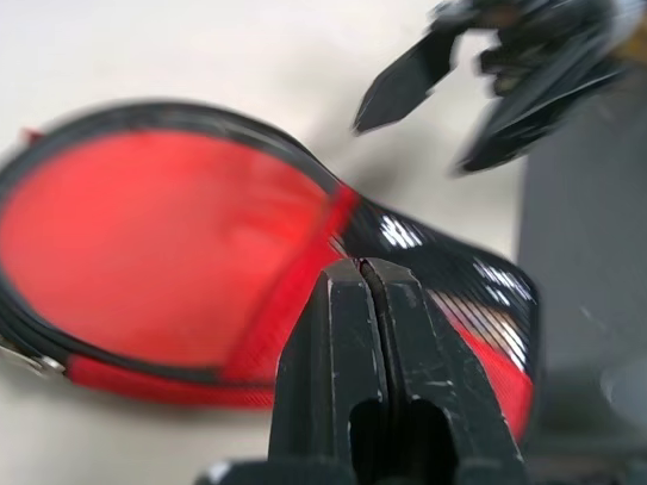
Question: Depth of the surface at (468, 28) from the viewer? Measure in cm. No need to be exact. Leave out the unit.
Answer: 22

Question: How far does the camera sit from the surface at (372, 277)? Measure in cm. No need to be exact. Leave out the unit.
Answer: 8

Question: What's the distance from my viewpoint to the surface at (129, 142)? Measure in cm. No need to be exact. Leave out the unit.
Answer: 25

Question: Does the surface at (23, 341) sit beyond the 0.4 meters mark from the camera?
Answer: No

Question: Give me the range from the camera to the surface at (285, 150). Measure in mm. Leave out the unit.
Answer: 274

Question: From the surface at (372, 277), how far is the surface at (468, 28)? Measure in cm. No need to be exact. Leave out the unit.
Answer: 18

